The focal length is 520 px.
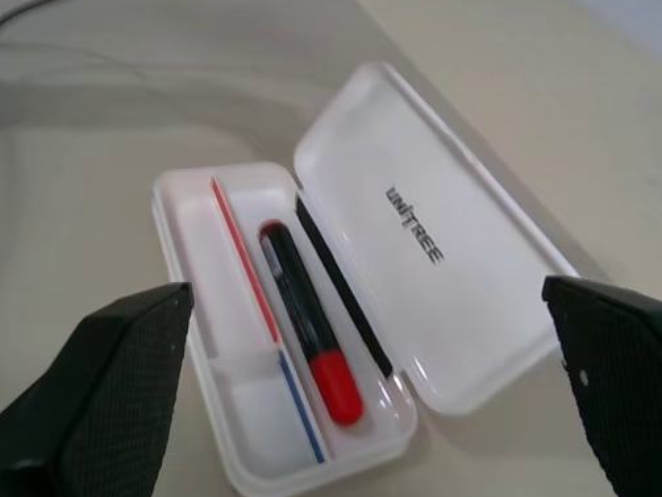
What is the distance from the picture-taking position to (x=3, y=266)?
0.911 feet

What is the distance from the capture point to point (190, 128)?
0.39 metres

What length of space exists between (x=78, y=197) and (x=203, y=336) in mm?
130

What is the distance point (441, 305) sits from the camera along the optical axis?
24.9 centimetres

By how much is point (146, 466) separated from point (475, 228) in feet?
0.66

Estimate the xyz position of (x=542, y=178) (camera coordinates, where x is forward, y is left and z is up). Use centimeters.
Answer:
(42.9, -17.5, 5.8)

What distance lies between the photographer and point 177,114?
39.4cm

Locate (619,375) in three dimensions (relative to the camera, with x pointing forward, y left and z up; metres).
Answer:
(0.076, -0.043, -0.019)

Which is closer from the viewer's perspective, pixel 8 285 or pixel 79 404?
pixel 79 404

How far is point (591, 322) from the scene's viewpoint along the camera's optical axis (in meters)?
0.09

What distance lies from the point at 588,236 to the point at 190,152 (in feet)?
0.98

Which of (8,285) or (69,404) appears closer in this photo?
(69,404)

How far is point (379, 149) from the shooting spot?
0.30m

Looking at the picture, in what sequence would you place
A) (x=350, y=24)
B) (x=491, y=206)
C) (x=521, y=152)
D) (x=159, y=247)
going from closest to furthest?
(x=491, y=206) < (x=159, y=247) < (x=521, y=152) < (x=350, y=24)

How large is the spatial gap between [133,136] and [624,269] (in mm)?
363

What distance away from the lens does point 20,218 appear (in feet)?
0.99

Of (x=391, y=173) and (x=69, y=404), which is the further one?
(x=391, y=173)

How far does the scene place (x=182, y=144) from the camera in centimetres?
37.2

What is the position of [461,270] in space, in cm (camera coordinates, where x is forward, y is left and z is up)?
(24.5, -6.2, -1.1)

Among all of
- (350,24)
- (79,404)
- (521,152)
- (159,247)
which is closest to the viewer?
(79,404)

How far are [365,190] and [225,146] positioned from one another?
0.433 ft

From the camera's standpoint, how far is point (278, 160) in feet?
1.25

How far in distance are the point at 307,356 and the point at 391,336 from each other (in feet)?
0.15
